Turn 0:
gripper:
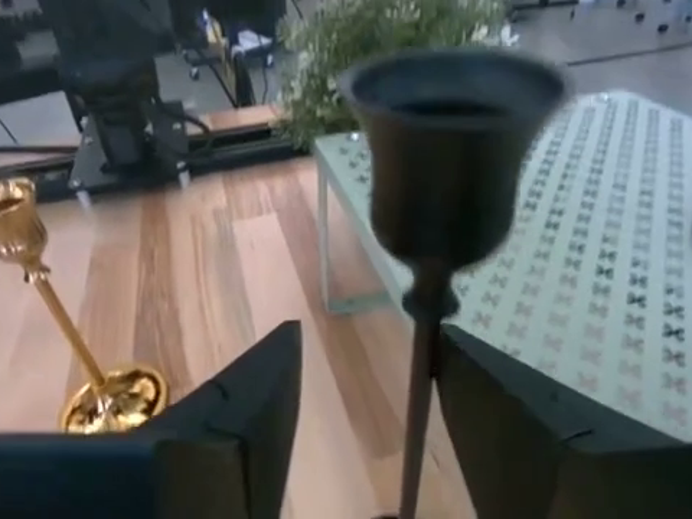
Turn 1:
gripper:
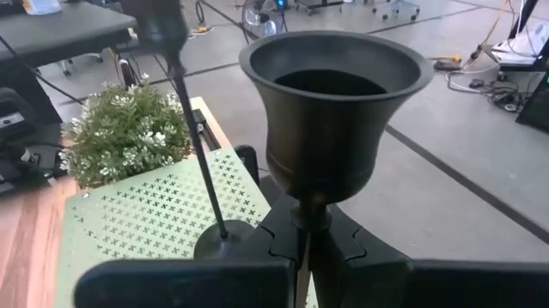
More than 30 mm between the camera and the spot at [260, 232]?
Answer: yes
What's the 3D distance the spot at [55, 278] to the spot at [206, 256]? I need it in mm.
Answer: 306 mm
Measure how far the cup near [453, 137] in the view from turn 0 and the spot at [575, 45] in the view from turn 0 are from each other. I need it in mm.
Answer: 4068 mm
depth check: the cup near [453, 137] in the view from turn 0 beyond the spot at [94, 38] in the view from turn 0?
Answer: no
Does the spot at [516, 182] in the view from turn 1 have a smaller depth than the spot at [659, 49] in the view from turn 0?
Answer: yes
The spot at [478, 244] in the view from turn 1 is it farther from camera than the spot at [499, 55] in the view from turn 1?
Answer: no
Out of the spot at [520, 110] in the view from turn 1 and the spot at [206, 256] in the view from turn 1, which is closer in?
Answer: the spot at [206, 256] in the view from turn 1
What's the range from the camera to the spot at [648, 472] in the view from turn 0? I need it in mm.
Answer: 47 mm
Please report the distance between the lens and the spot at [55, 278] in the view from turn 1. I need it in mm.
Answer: 404 mm
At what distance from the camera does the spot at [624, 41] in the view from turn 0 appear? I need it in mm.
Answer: 3498 mm
